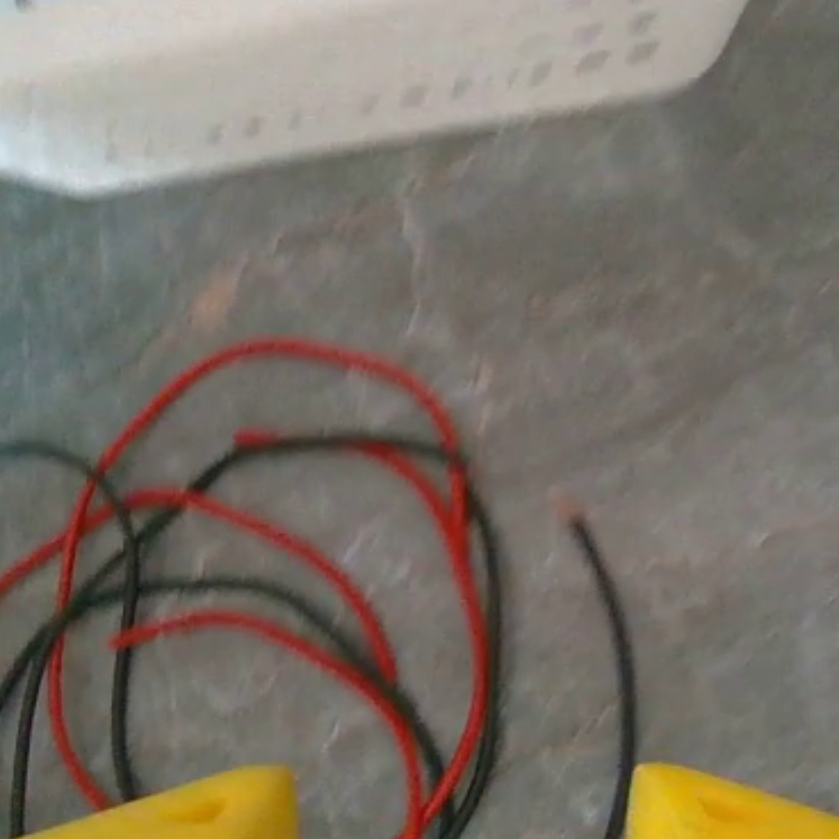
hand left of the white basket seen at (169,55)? no
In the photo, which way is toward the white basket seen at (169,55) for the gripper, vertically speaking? up
